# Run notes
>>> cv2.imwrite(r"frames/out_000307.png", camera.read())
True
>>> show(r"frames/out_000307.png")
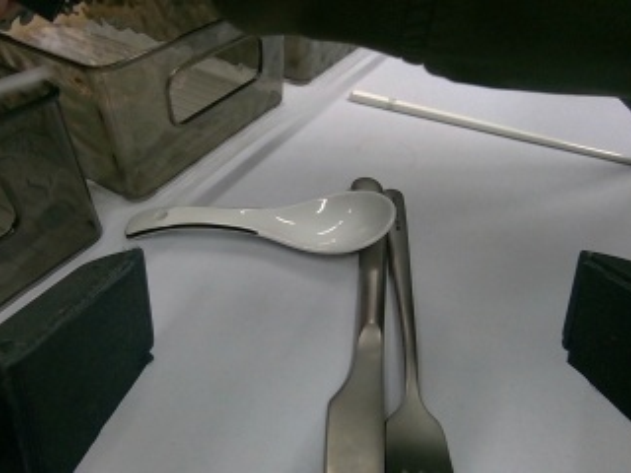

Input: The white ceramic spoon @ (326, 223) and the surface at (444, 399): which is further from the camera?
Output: Given the white ceramic spoon @ (326, 223) and the surface at (444, 399), the farther one from the lens is the white ceramic spoon @ (326, 223).
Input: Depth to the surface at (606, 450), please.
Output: The range from the camera to the surface at (606, 450) is 158 mm.
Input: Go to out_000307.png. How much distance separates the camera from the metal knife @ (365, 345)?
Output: The distance between the lens and the metal knife @ (365, 345) is 180 mm.
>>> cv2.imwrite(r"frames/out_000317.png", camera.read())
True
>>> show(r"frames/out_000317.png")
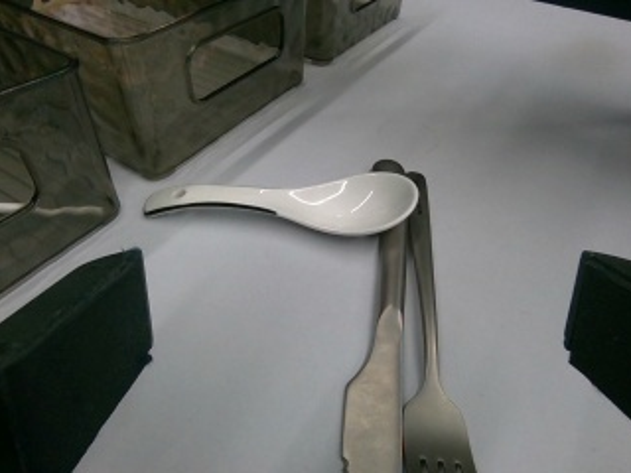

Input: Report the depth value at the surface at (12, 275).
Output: From the viewpoint of this photo, the surface at (12, 275) is 178 mm away.
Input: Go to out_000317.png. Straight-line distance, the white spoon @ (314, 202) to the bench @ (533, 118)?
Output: The estimated distance from the bench @ (533, 118) to the white spoon @ (314, 202) is 189 mm.
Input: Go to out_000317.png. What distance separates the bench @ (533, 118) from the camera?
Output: The distance from the camera to the bench @ (533, 118) is 305 mm.
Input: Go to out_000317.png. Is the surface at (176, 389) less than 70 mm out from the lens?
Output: nope
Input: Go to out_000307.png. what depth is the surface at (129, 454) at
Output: The distance between the camera and the surface at (129, 454) comes out to 146 mm.
